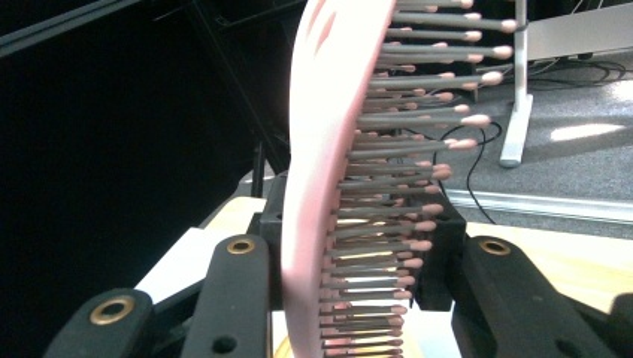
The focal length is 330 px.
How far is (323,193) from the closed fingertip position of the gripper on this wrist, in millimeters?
51

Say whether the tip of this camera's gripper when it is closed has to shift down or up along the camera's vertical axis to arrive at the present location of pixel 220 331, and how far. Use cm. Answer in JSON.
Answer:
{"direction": "down", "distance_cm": 1.7}

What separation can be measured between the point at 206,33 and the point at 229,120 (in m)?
0.355

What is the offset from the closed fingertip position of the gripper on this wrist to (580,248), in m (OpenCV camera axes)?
(0.240, 0.059, 0.191)

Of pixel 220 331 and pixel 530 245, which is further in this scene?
pixel 530 245

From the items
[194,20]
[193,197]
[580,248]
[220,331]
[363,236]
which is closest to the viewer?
[220,331]

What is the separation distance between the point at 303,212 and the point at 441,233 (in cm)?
3.4

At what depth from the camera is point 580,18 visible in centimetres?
114.1

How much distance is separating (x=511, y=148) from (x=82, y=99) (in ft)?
4.751

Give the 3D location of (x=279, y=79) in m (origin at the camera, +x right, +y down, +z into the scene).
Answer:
(-0.146, -0.403, 1.323)

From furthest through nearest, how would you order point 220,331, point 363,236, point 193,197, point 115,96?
1. point 193,197
2. point 115,96
3. point 363,236
4. point 220,331

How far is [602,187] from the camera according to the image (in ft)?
3.290

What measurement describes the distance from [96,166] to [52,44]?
13.55 inches

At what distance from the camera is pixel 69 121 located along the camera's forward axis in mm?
907

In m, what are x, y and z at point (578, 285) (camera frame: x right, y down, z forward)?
(0.227, 0.093, 0.278)

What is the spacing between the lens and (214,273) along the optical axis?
0.211ft

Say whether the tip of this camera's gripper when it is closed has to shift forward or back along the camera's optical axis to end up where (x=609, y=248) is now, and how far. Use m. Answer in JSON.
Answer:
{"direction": "forward", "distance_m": 0.181}

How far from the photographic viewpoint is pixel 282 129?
1463 mm

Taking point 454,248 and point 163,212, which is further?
point 163,212

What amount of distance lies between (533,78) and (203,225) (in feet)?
5.571

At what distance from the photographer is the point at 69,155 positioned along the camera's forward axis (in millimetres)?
917

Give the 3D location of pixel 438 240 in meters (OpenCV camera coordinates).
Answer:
(0.029, 0.015, 0.076)

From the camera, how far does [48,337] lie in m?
0.918

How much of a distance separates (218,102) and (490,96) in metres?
1.298

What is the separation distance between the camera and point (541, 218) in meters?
1.014

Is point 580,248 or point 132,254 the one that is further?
point 132,254

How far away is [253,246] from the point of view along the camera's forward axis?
73 millimetres
